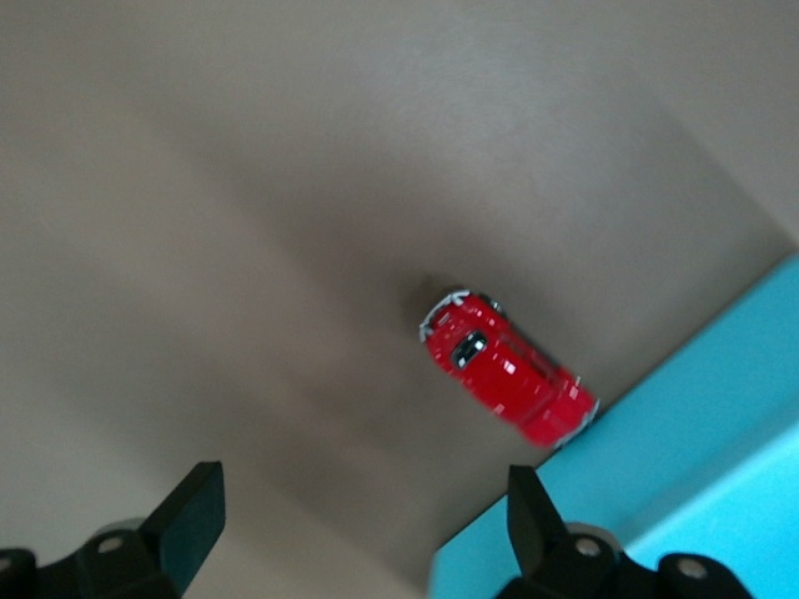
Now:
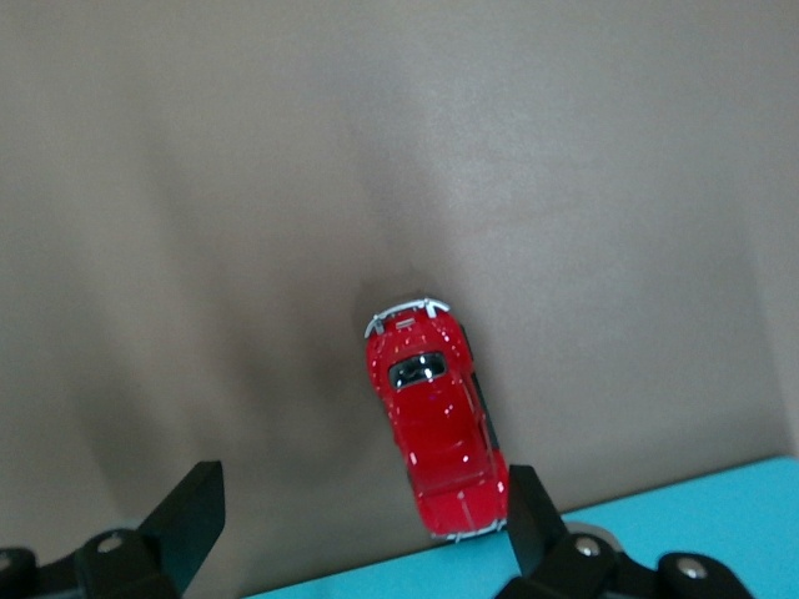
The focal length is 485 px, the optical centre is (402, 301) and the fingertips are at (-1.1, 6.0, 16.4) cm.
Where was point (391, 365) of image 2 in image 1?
[450, 352]
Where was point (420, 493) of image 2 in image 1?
[518, 426]
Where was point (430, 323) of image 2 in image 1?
[461, 310]
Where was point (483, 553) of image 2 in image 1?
[589, 444]
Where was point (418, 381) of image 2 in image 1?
[475, 354]
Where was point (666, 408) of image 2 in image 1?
[677, 270]
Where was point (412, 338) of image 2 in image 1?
[455, 325]
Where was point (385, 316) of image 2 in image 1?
[428, 320]
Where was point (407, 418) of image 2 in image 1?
[480, 383]
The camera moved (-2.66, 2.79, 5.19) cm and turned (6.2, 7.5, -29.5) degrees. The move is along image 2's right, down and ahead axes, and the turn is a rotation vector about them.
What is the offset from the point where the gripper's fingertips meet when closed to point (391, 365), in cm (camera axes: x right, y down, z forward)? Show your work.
Same point in image 1: (450, 352)
Lens distortion: small
With the camera's turn undone = (450, 352) rotated by (-6.2, -7.5, 29.5) degrees = (344, 405)
Shift in x = 344 − 391 = -47 px
Pixels from centre = 344 − 402 = -58 px
Depth = (focal length × move right − pixels from centre × move ahead) ÷ shift = (485 × (-2.66) − (-58) × 5.19) ÷ (-47) = (-1290.1 − (-301.02)) ÷ (-47) = -989.08 ÷ (-47) = 21.0 cm
Right of the camera = (x − centre x) × depth ÷ focal length = (391 − 402) × 21.0 ÷ 485 = -0.5 cm
Down from the camera = (y − centre y) × depth ÷ focal length = (365 − 301) × 21.0 ÷ 485 = 2.8 cm
From the fingertips = (right, down, depth) − fingertips = (-0.5, 2.8, 21.0) − (-1.1, 6.0, 16.4) = (0.6, -3.2, 4.6) cm
Would closing now pinch that exact spot? no
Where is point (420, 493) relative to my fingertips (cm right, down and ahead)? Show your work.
Same point in image 1: (518, 426)
Lens distortion: small
With the camera's turn undone = (518, 426) rotated by (-6.2, -7.5, 29.5) degrees = (367, 506)
Shift in x = 367 − 420 = -53 px
Pixels from centre = 367 − 402 = -35 px
Depth = (focal length × move right − pixels from centre × move ahead) ÷ shift = (485 × (-2.66) − (-35) × 5.19) ÷ (-53) = (-1290.1 − (-181.65)) ÷ (-53) = -1108.45 ÷ (-53) = 20.9 cm
Right of the camera = (x − centre x) × depth ÷ focal length = (420 − 402) × 20.9 ÷ 485 = 0.8 cm
Down from the camera = (y − centre y) × depth ÷ focal length = (493 − 301) × 20.9 ÷ 485 = 8.3 cm
From the fingertips = (right, down, depth) − fingertips = (0.8, 8.3, 20.9) − (-1.1, 6.0, 16.4) = (1.9, 2.3, 4.5) cm
Would closing now pinch that exact spot? no
